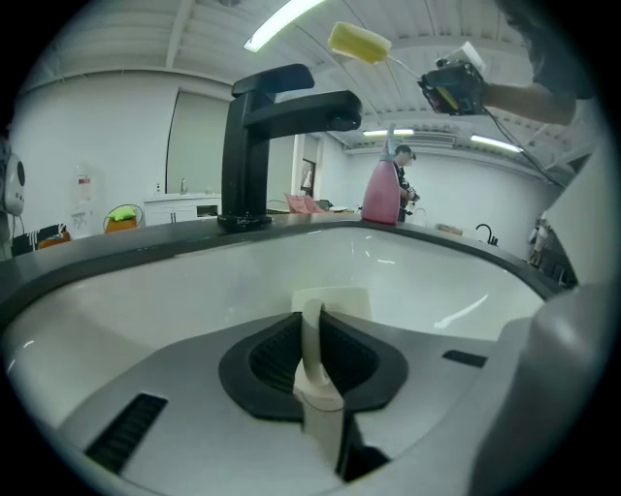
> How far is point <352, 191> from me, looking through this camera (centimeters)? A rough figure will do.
The camera is 472 cm from point <352, 191>.
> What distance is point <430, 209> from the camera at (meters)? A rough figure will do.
It's roughly 3.26 m from the lens.
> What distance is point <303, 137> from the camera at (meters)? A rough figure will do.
Depth: 3.05 m.
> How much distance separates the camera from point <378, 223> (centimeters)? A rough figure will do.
28 cm from the camera.
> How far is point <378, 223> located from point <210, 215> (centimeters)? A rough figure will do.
215 cm or so.
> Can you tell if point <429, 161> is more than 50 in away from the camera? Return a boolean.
True
